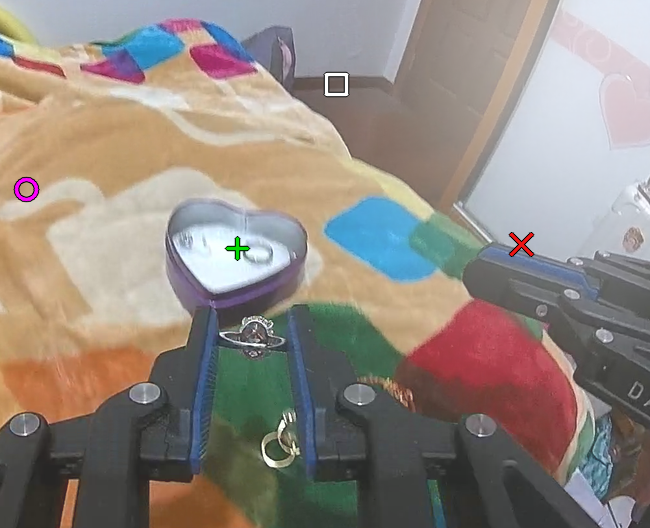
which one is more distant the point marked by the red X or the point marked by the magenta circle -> point marked by the red X
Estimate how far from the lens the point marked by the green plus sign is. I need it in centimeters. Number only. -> 28.0
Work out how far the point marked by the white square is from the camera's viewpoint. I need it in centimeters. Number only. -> 200.8
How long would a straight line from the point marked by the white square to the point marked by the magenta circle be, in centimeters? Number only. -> 199.5
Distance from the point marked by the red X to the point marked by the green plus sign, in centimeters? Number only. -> 116.9
